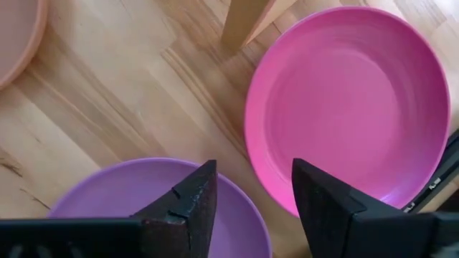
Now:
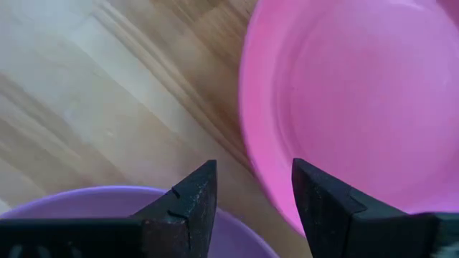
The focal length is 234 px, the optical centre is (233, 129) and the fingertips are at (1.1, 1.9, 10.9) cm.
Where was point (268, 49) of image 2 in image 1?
[265, 85]
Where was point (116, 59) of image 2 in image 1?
[171, 82]
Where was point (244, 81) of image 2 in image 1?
[248, 104]
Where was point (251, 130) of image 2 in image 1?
[250, 136]
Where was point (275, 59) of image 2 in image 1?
[268, 91]
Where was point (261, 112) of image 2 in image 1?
[257, 123]
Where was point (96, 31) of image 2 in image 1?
[161, 64]
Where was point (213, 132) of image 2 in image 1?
[225, 132]
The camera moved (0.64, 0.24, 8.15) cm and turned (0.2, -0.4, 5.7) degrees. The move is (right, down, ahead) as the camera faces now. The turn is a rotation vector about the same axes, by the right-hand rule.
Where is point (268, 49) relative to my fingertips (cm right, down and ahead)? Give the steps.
Match in image 1: (265, 85)
Lens distortion: small
Without the rotation = (265, 85) rotated by (-0.2, 0.4, -5.7) degrees = (262, 83)
Parallax in y = 83 − 49 = 34 px
Pixels from centre = 83 − 129 = -46 px
Depth = (focal length × move down − pixels from centre × move ahead) / parallax = (234 × 0.24 − (-46) × 8.15) / 34 = (56.16 − (-374.9)) / 34 = 431.06 / 34 = 12.7 cm
Right of the camera = (x − centre x) × depth / focal length = (268 − 233) × 12.7 / 234 = 1.9 cm
Down from the camera = (y − centre y) × depth / focal length = (49 − 129) × 12.7 / 234 = -4.3 cm
Offset = (right, down, depth) − fingertips = (1.9, -4.3, 12.7) − (1.1, 1.9, 10.9) = (0.8, -6.2, 1.8) cm
Between the fingers? no
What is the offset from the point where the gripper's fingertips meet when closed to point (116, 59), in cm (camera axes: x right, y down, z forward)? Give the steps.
Match in image 1: (171, 82)
Lens distortion: small
Without the rotation = (171, 82) rotated by (-0.2, 0.4, -5.7) degrees = (168, 89)
Parallax in x = 168 − 116 = 52 px
Pixels from centre = 168 − 233 = -65 px
Depth = (focal length × move right − pixels from centre × move ahead) / parallax = (234 × 0.64 − (-65) × 8.15) / 52 = (149.76 − (-529.75)) / 52 = 679.51 / 52 = 13.1 cm
Right of the camera = (x − centre x) × depth / focal length = (116 − 233) × 13.1 / 234 = -6.5 cm
Down from the camera = (y − centre y) × depth / focal length = (59 − 129) × 13.1 / 234 = -3.9 cm
Offset = (right, down, depth) − fingertips = (-6.5, -3.9, 13.1) − (1.1, 1.9, 10.9) = (-7.6, -5.8, 2.2) cm
Between the fingers? no
